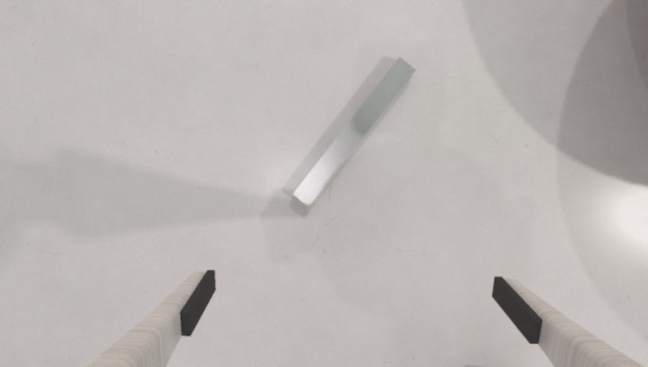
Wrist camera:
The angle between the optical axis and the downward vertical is 6°.
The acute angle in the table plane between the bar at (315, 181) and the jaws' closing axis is 53°.
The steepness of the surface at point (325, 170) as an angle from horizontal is 0°.
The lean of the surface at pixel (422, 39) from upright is 90°.
